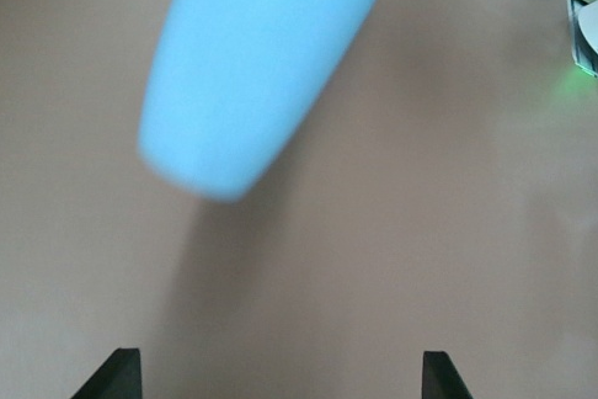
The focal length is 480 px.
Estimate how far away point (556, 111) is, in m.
0.786
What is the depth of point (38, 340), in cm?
38.7
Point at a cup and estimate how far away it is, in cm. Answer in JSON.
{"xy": [250, 51], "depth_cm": 22.7}
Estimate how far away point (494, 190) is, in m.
0.656
